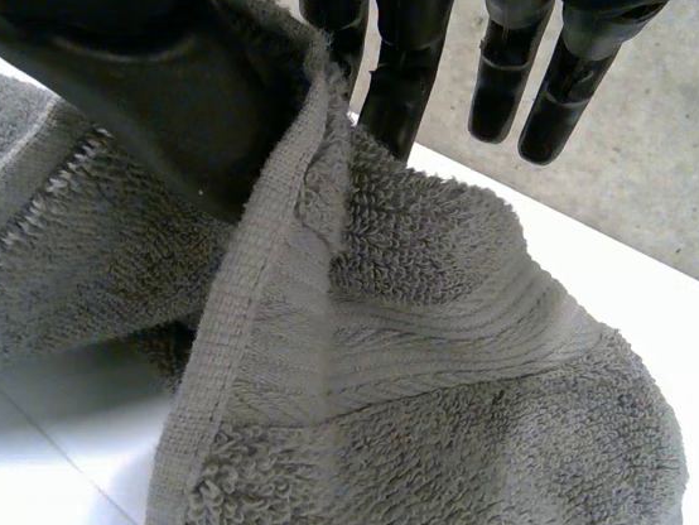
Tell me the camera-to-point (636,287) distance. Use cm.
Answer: Around 49 cm.
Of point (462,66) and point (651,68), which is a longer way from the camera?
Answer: Point (462,66).
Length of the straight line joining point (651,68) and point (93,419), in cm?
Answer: Around 56 cm.
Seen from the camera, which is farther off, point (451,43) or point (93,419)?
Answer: Point (451,43).
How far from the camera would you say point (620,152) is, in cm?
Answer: Around 52 cm.
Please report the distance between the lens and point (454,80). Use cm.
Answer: Around 59 cm.
